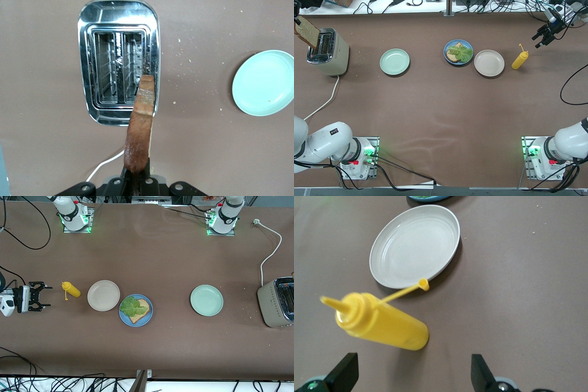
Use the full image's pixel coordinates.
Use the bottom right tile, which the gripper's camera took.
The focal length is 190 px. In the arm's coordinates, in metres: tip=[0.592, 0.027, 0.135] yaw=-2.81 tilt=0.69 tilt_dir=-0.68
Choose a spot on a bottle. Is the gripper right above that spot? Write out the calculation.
Bottle: at (383, 323)
Where the gripper would land: (459, 367)
Offset right in the image ~ -0.048 m
Offset up in the image ~ 0.040 m
Image right, in the arm's axes = (cos(yaw), sin(yaw)) = (cos(-2.81), sin(-2.81)) = (-0.946, -0.326)
Image up, in the arm's axes = (-sin(yaw), cos(yaw)) = (0.326, -0.946)
Move = offset right * image right + offset up * image up = -0.048 * (-0.946, -0.326) + 0.040 * (0.326, -0.946) = (0.058, -0.022) m
Target = tip + move = (0.592, 0.027) + (0.058, -0.022) = (0.650, 0.005) m
Length of the move = sqrt(0.058**2 + (-0.022)**2) = 0.062 m
Lined up (within 0.02 m)? 0.062 >= 0.02, so no
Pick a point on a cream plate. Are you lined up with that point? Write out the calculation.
Cream plate: at (416, 246)
Where the gripper would land: (459, 367)
Offset right in the image ~ -0.071 m
Offset up in the image ~ 0.236 m
Image right, in the arm's axes = (cos(yaw), sin(yaw)) = (cos(-2.81), sin(-2.81)) = (-0.946, -0.326)
Image up, in the arm's axes = (-sin(yaw), cos(yaw)) = (0.326, -0.946)
Move = offset right * image right + offset up * image up = -0.071 * (-0.946, -0.326) + 0.236 * (0.326, -0.946) = (0.144, -0.200) m
Target = tip + move = (0.592, 0.027) + (0.144, -0.200) = (0.736, -0.173) m
Length of the move = sqrt(0.144**2 + (-0.200)**2) = 0.246 m
Lined up (within 0.02 m)? 0.246 >= 0.02, so no
